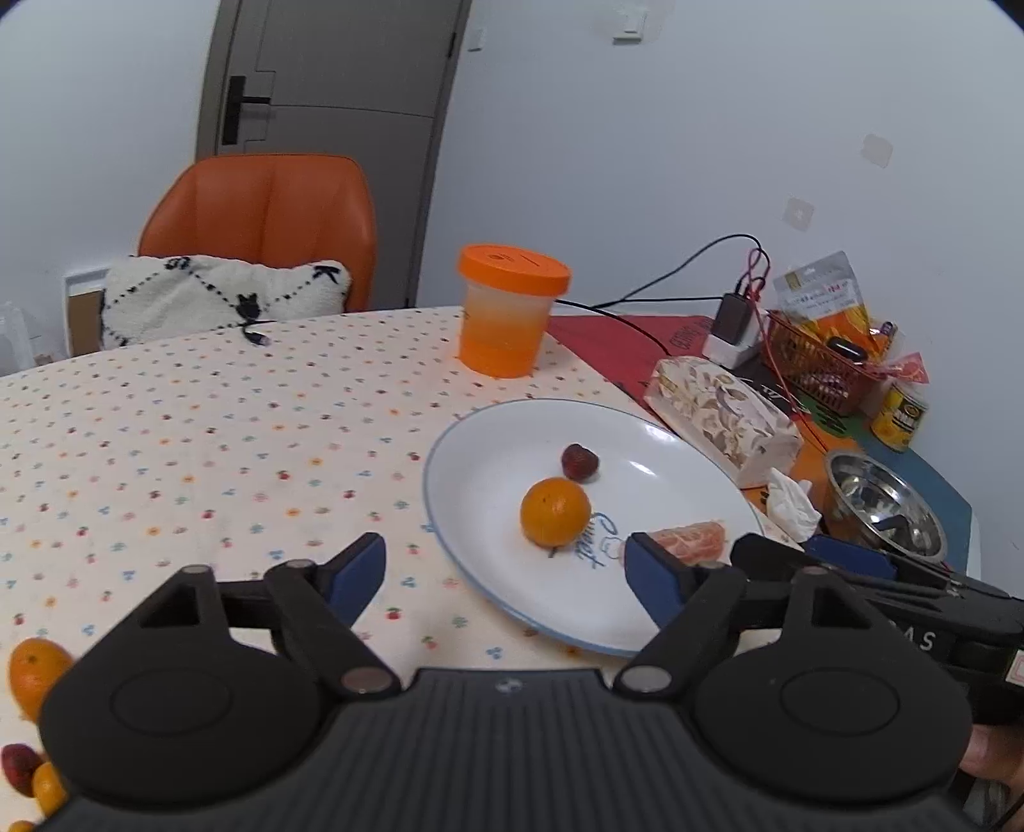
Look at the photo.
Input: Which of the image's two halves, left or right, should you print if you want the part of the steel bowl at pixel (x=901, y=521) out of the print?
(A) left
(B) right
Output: (A)
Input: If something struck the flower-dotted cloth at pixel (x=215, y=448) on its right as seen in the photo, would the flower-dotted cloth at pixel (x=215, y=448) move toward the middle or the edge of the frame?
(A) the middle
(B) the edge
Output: (B)
